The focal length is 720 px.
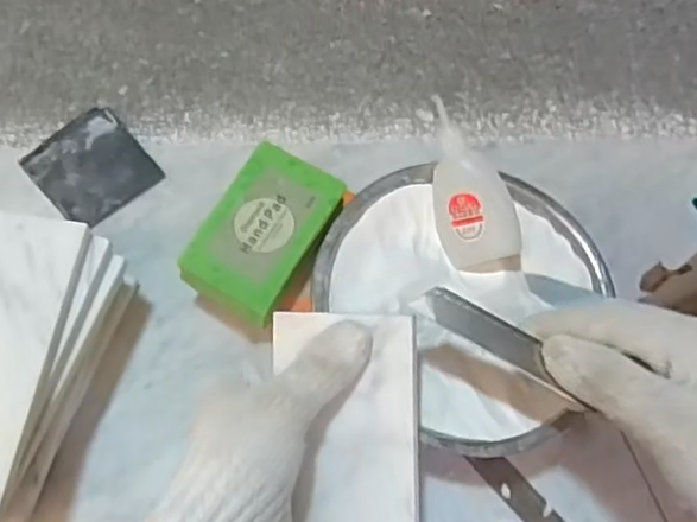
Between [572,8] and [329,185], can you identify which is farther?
[572,8]

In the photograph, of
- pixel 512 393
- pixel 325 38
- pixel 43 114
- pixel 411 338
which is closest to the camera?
pixel 411 338

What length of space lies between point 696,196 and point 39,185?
439mm

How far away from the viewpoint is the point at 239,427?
0.329 m

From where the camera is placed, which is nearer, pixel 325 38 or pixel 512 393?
pixel 512 393

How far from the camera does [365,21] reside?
0.554 m

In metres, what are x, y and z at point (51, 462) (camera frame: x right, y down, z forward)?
(-0.163, 0.110, 0.387)

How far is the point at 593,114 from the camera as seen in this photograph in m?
0.542

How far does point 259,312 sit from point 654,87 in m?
0.364

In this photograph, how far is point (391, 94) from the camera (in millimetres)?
528

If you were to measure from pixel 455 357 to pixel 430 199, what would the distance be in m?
0.095

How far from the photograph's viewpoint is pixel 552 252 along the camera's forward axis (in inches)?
17.24

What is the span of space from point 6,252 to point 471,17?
0.390 m

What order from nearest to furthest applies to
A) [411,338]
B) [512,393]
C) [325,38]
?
[411,338]
[512,393]
[325,38]

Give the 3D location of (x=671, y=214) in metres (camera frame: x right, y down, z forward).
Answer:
(0.212, -0.032, 0.503)

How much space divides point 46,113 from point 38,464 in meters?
0.250

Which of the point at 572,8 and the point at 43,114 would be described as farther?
the point at 572,8

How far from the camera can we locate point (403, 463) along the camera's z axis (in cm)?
36.1

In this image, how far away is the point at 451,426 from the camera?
389 millimetres

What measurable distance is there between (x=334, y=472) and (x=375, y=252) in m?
0.128

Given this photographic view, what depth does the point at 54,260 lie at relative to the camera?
36.0cm

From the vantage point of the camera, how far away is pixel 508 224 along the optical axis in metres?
0.416

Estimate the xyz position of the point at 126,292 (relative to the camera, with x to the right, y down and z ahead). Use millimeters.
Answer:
(-136, 19, 432)
